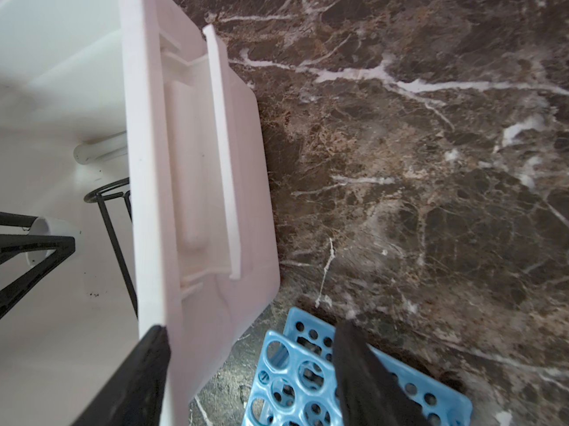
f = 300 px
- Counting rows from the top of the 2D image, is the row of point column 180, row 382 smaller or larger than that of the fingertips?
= larger
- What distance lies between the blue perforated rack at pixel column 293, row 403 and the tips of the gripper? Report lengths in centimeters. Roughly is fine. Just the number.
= 13
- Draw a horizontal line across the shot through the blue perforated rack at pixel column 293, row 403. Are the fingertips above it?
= yes
